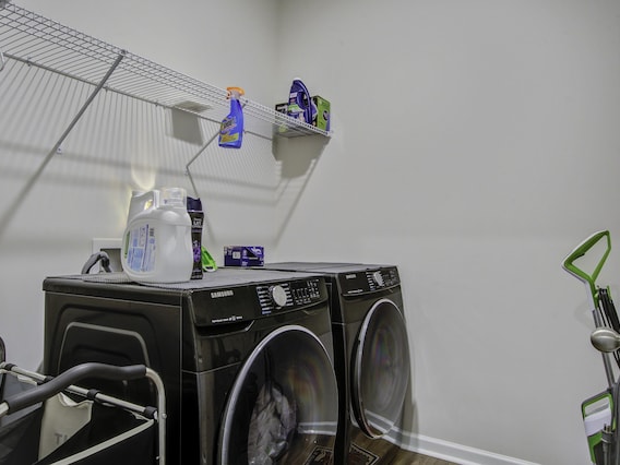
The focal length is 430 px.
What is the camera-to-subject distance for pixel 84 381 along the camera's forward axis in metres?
1.22

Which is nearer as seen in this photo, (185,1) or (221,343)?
(221,343)

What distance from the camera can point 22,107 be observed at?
1418 millimetres

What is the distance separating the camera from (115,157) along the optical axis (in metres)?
1.71

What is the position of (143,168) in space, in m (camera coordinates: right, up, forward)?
(-0.70, 0.27, 1.82)

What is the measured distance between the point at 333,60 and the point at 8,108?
1.62m

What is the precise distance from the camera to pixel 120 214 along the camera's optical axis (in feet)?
5.66

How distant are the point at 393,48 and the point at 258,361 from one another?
1795 mm

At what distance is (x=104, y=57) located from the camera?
1553mm

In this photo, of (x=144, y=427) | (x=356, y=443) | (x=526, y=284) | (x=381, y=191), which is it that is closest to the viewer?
(x=144, y=427)

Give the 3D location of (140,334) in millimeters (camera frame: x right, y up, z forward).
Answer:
(-440, -264, 1114)

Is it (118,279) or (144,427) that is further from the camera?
(118,279)

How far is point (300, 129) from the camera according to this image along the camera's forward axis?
2.37 metres

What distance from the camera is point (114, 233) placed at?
1.70 metres

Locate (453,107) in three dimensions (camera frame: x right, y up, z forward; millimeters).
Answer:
(689, 600, 2079)

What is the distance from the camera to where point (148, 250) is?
1.24 metres

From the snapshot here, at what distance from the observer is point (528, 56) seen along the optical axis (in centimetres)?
191

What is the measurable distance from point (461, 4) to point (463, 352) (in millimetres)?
1647

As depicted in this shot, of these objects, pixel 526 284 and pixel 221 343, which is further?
pixel 526 284

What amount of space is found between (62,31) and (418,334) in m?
1.90

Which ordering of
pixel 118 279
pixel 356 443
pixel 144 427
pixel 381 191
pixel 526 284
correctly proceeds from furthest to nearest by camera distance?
pixel 381 191 > pixel 526 284 > pixel 356 443 > pixel 118 279 > pixel 144 427

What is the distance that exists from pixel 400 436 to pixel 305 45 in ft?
7.25

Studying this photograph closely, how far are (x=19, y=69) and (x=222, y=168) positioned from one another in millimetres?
991
